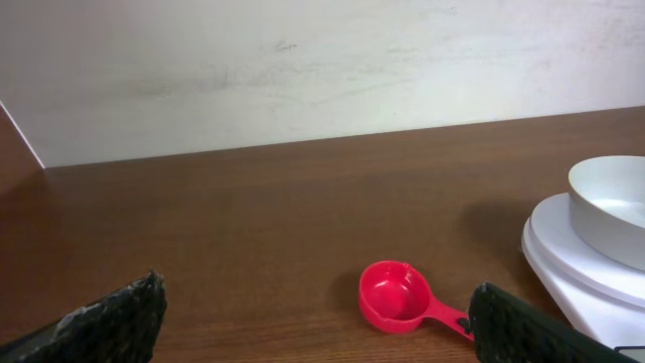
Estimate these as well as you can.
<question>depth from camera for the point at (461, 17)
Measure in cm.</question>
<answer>About 53.3 centimetres.</answer>
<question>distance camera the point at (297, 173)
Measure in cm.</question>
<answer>About 52.2 centimetres.</answer>
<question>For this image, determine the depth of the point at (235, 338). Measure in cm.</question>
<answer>About 28.0 centimetres.</answer>
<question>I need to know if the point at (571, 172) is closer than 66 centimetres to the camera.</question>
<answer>Yes.</answer>
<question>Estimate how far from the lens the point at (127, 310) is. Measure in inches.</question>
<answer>About 3.0 inches.</answer>
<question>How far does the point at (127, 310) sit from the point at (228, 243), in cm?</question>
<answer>About 32.4 centimetres.</answer>
